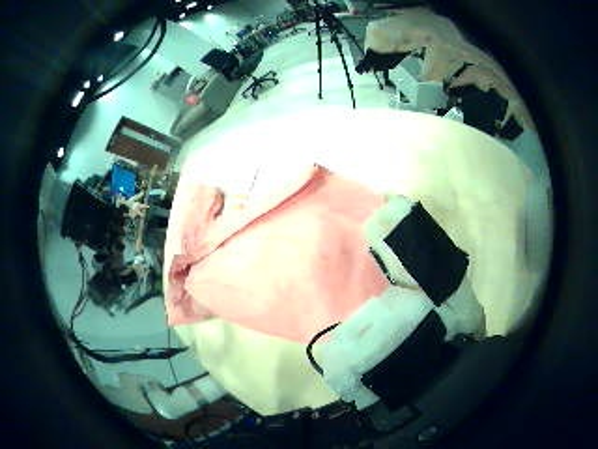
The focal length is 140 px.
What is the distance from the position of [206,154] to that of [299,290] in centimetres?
49.0

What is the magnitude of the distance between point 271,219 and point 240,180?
5.23 inches

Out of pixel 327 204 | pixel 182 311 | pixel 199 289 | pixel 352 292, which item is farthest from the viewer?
pixel 182 311

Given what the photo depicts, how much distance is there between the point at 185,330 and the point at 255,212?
525mm

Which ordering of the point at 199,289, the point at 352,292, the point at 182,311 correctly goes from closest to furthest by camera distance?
the point at 352,292 < the point at 199,289 < the point at 182,311

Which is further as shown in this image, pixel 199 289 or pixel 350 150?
pixel 199 289

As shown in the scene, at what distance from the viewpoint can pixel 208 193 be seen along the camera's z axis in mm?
312

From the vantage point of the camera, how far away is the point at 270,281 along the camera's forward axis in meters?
0.198

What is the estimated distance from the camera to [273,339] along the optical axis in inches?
7.49

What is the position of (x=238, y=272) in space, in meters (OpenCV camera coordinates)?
(-0.093, 0.086, 0.218)

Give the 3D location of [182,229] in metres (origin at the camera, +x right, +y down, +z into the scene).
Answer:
(-0.362, 0.027, 0.380)

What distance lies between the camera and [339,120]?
0.201 m

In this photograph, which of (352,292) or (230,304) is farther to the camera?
(230,304)

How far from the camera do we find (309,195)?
0.647 ft

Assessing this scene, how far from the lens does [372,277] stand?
0.144m

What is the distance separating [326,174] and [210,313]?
0.376 m

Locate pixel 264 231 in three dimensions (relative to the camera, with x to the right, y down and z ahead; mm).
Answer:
(-47, 16, 221)

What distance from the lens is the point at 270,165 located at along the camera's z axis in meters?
0.250

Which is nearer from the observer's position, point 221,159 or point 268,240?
point 268,240

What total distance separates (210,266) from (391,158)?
0.353 m

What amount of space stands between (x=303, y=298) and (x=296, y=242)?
0.253ft

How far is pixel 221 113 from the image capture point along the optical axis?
6.808 ft

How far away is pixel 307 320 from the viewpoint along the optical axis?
16.4 cm
